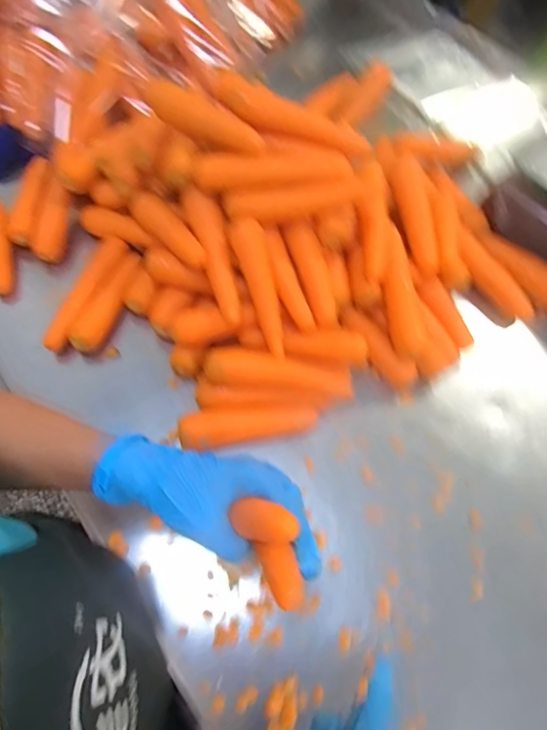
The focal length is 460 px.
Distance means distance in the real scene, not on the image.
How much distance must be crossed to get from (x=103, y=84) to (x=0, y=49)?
0.21 metres

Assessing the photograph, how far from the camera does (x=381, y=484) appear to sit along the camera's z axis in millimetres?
574

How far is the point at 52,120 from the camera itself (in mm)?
755

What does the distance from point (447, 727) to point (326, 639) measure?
0.15 m

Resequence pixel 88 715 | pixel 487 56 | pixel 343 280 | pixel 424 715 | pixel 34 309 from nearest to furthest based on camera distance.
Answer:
pixel 88 715
pixel 424 715
pixel 343 280
pixel 34 309
pixel 487 56

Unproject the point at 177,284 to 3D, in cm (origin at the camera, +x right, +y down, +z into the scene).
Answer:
(-13.1, -10.8, 62.2)

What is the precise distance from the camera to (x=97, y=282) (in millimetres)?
650

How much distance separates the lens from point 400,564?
0.53 metres

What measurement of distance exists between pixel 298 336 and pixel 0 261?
1.483 ft

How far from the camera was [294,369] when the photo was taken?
59.1cm

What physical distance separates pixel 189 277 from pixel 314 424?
0.26 meters

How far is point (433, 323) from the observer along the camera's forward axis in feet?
2.07

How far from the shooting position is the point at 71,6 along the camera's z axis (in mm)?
761

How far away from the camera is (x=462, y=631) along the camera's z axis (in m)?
0.50

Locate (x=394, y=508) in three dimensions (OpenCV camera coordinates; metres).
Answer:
(0.150, 0.179, 0.561)

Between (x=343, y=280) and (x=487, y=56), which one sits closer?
(x=343, y=280)

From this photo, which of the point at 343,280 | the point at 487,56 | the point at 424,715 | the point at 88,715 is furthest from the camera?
the point at 487,56

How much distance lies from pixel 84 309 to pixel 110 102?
1.261 feet

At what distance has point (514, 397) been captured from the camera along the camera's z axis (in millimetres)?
650

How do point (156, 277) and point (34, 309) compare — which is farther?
point (34, 309)

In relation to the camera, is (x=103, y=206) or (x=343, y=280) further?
(x=103, y=206)

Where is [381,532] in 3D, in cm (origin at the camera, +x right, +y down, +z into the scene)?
(13.1, 20.5, 54.8)

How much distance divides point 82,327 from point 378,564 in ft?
1.58
